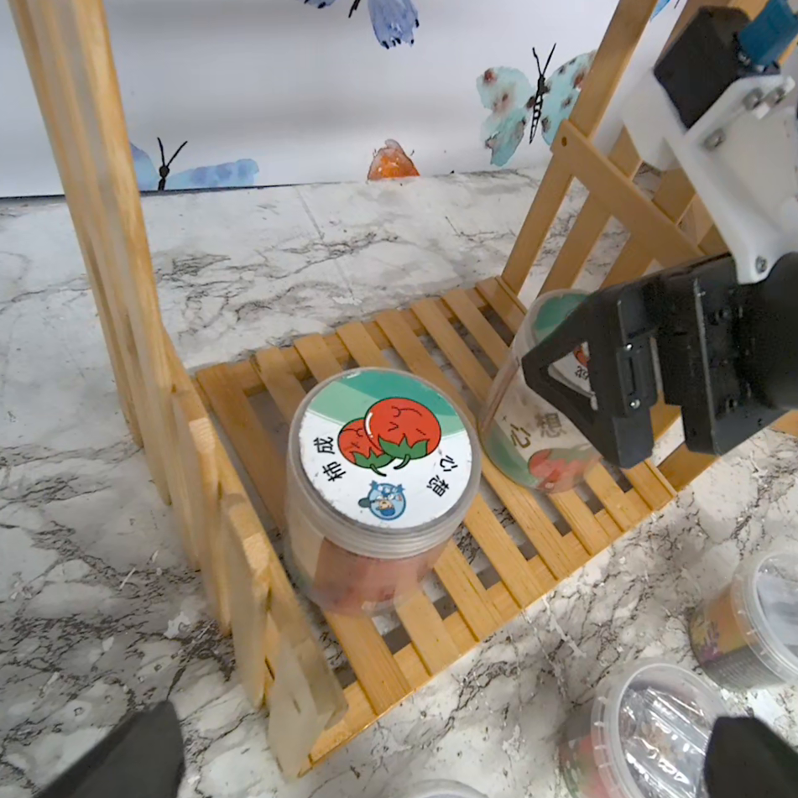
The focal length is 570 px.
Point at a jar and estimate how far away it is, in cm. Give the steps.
Pixel: (385, 472)
Endpoints: (286, 490), (475, 492)
Size in pixels = √((475 − 286)² + (492 − 490)²) = 189 px
Physical size ≈ 7.7 cm
Distance from the camera = focal length × physical size / size in pixels = 570 × 7.7 / 189 = 23.2 cm
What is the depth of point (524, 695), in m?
0.309
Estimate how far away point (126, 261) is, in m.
0.143
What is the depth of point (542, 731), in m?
0.302
